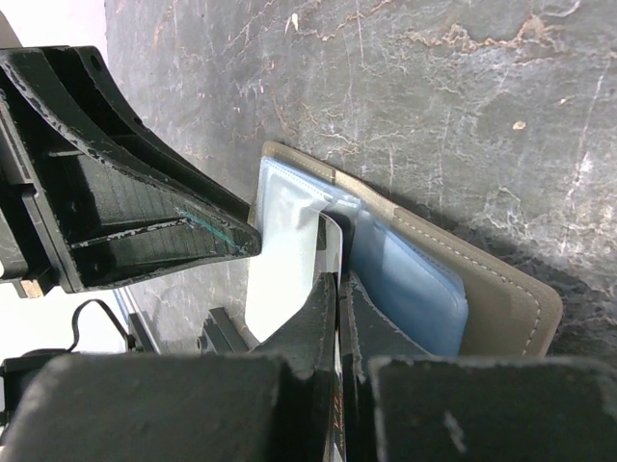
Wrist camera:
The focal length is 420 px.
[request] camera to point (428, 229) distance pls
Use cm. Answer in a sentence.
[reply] The depth of point (428, 229) is 12.6 cm.
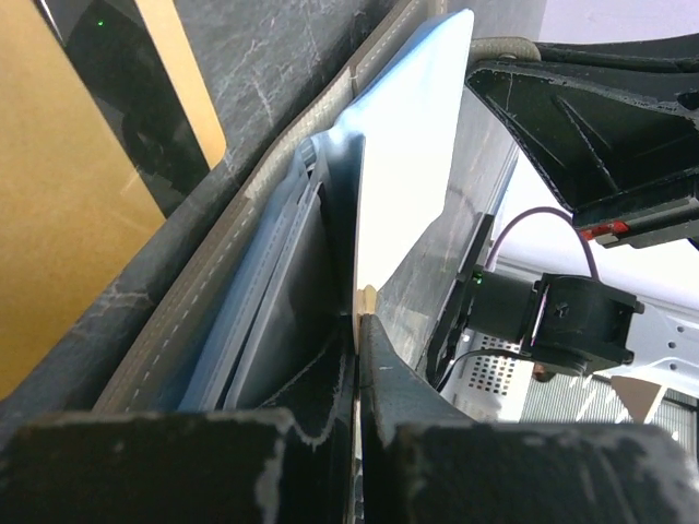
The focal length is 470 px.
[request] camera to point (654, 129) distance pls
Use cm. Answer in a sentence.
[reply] The depth of point (654, 129) is 16.5 cm.
